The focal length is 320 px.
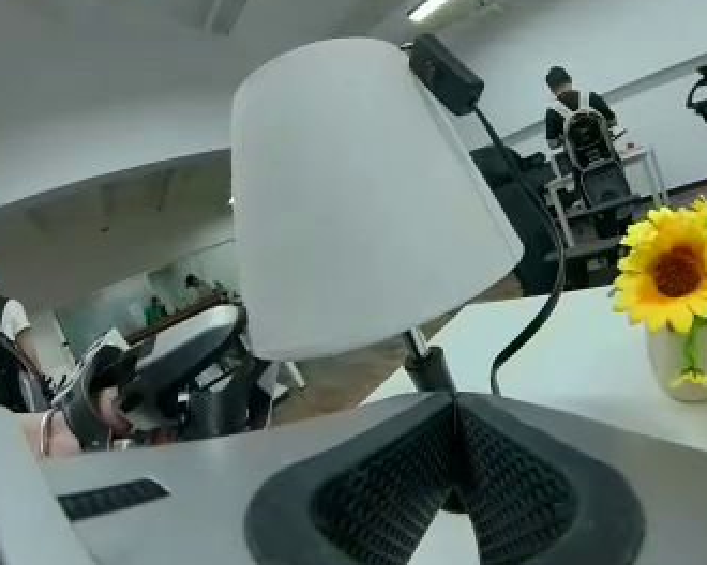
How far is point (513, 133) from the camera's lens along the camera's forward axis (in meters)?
3.521

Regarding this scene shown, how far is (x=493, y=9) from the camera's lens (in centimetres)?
279.7

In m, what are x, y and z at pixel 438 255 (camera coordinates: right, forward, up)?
(0.043, 0.165, 0.014)

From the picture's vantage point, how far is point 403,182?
0.169 meters

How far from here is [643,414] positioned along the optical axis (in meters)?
0.212

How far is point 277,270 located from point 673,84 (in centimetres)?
406.6

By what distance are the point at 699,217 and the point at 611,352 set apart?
0.221 meters

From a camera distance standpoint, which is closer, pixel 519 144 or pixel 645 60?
pixel 645 60

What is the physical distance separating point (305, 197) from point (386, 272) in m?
0.060

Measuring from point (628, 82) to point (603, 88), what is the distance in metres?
0.302

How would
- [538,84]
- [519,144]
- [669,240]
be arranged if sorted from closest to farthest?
[669,240], [538,84], [519,144]

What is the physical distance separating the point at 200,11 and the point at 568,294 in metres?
3.812

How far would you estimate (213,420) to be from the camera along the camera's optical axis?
8.85 inches

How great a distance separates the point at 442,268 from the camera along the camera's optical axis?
16.4cm

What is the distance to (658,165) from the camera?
7.623 feet

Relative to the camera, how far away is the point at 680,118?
1.932 m

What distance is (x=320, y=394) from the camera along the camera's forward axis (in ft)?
8.580

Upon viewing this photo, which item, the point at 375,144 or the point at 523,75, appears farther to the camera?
the point at 523,75

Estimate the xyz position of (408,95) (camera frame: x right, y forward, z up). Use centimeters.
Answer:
(3.0, 18.5, 11.9)

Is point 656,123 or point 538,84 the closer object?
point 656,123

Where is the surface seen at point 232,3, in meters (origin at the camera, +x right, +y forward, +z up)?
(-1.303, 2.432, 2.460)

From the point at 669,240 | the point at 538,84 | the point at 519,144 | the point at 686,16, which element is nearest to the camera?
the point at 669,240

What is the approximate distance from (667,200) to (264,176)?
3.892 meters
